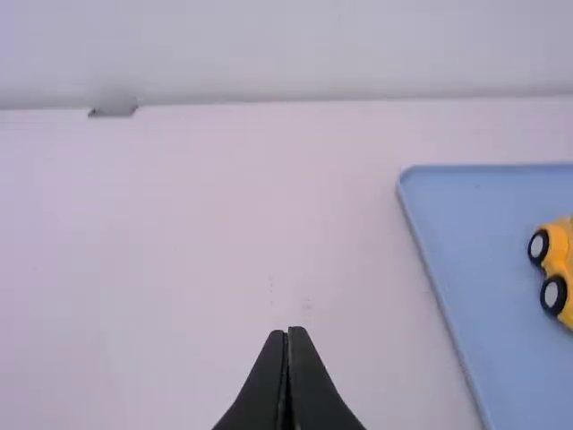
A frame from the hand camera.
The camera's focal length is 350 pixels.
The estimated depth of the spot at x=124, y=219 from the camera is 13.4 inches.
Measured from the camera, the spot at x=259, y=61 is 19.7 inches away.
Depth-wise, the spot at x=372, y=184 exceeds the spot at x=230, y=302 by 4.0 inches.
As far as I can tell, the spot at x=107, y=239 is 12.7 inches from the camera.
